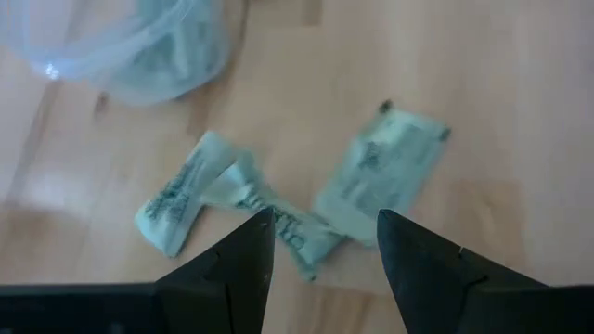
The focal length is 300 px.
The side of the gripper that the flat sachet at (380, 167) is on is the right.
In image space, the end effector points at the flat sachet at (380, 167) after moving up.
